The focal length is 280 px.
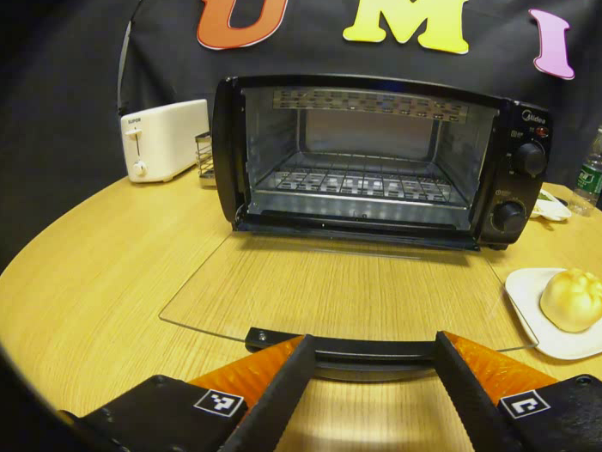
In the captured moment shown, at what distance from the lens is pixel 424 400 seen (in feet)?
0.37

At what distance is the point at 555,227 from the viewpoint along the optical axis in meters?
0.25

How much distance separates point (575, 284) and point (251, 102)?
0.32m

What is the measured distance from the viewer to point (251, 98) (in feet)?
0.70

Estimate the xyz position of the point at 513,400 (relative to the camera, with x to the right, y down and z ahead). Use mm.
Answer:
(60, 66, 50)

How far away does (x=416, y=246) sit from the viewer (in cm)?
24.6

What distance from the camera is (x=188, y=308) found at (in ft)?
0.64

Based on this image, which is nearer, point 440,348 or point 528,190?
point 440,348

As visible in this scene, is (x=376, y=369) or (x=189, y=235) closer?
(x=376, y=369)

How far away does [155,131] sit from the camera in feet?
1.25

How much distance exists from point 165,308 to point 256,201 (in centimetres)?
14.6

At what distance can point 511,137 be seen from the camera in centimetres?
15.6

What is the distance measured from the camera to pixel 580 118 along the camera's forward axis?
382 mm

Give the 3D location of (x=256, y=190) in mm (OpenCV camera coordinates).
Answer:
(-47, -41, 279)

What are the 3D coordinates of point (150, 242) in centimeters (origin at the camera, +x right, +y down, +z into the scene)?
(-17.6, 2.2, 28.2)

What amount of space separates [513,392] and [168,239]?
1.059 feet

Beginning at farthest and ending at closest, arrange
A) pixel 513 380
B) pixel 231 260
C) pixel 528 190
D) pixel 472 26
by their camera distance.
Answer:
pixel 472 26, pixel 231 260, pixel 528 190, pixel 513 380

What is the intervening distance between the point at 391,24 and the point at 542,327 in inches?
27.24

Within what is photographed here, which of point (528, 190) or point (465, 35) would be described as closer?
point (528, 190)

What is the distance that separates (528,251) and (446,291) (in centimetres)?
13.0

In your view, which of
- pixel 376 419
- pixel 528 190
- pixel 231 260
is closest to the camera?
pixel 376 419

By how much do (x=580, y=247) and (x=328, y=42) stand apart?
66.2 centimetres

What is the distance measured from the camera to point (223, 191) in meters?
0.26
